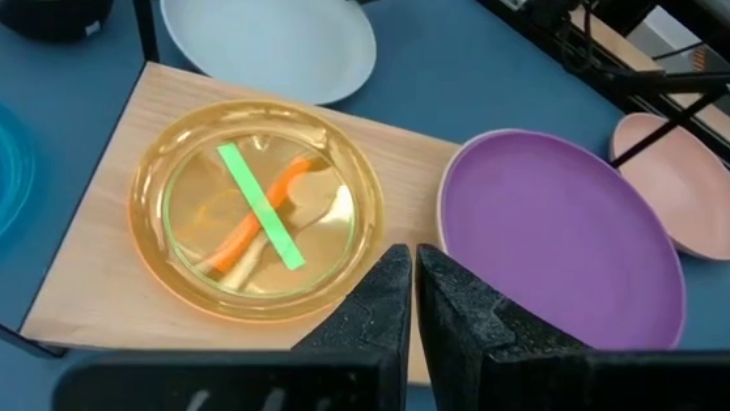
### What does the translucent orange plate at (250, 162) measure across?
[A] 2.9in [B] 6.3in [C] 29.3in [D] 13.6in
B

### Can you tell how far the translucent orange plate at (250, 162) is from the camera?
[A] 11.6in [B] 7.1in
A

